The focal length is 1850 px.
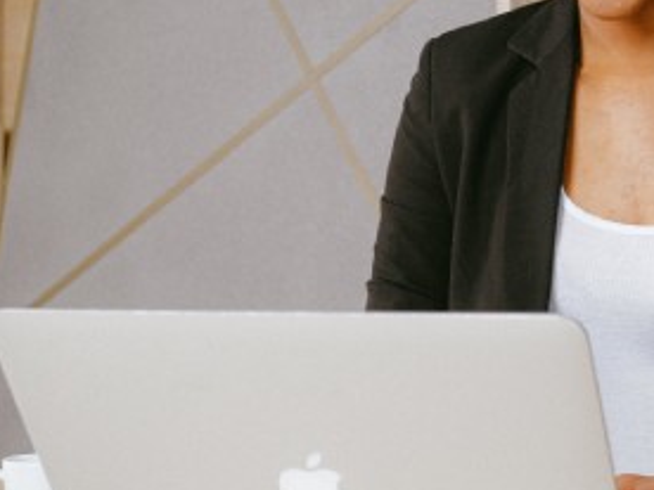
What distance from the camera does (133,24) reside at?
351 cm

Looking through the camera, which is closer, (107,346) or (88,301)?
(107,346)

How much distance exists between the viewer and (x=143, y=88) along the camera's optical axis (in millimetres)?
3496

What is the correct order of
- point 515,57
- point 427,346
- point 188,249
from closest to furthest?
point 427,346
point 515,57
point 188,249

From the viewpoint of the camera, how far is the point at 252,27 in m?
3.30

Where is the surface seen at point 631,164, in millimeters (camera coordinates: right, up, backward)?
(280, 74, -1683)

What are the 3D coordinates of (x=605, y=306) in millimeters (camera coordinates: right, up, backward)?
(248, -55, -1638)

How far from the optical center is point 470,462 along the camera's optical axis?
3.09 ft

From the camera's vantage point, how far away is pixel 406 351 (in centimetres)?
93

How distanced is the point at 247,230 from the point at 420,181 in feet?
5.05

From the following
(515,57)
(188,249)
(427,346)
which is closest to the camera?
(427,346)

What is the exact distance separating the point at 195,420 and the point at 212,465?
0.03 metres

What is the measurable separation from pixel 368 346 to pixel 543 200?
765mm

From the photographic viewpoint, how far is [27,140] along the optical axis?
373cm

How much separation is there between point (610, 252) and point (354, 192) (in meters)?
1.51

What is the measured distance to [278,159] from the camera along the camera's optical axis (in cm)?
325

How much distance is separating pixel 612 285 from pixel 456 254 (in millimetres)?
168

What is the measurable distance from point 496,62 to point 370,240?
134 cm

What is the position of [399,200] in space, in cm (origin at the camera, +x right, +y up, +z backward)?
(7, 4, -179)

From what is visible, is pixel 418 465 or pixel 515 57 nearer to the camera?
pixel 418 465

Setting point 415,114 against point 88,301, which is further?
point 88,301

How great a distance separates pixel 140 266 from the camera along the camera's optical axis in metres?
3.49

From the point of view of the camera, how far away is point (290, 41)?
323cm
